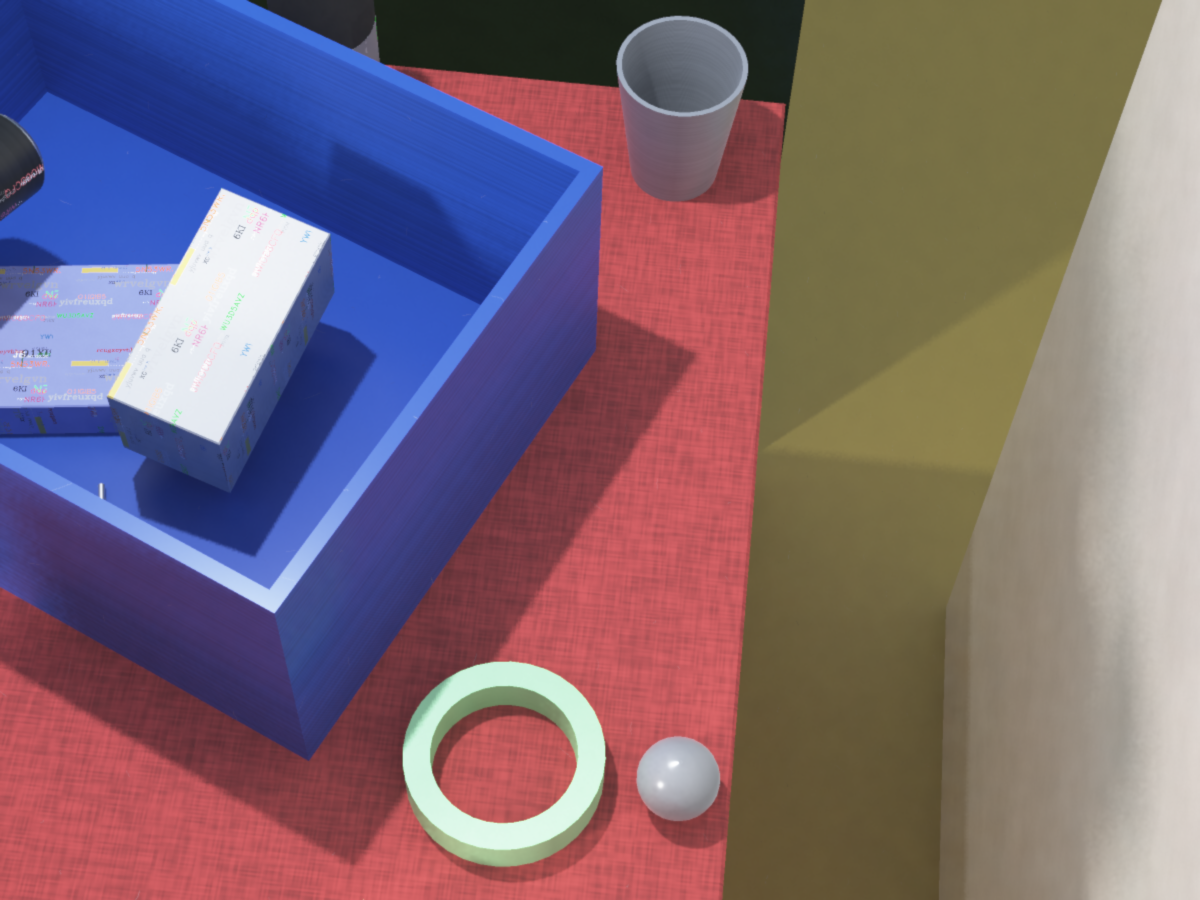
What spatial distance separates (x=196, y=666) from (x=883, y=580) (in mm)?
968

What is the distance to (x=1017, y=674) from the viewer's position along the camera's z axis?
4.983ft

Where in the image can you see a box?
(223, 340)

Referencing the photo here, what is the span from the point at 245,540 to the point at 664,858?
291 mm

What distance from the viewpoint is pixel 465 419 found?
1095mm

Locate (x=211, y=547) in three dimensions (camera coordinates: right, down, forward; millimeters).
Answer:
(-213, 54, 1178)

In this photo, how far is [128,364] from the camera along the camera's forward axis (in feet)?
3.652

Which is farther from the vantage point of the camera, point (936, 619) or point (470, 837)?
point (936, 619)

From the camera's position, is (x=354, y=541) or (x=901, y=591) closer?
(x=354, y=541)

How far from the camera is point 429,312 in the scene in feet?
4.144

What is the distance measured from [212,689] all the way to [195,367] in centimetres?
16.7

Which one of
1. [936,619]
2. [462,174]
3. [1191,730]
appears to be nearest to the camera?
[1191,730]

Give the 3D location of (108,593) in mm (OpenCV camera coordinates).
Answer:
(-247, 72, 1076)

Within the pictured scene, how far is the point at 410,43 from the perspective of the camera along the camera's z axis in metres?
1.547

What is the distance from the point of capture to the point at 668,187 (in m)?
1.300

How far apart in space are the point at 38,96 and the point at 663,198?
395mm

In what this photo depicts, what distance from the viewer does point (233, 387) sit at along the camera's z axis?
1114 millimetres

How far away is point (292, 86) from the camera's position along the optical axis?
1190 mm
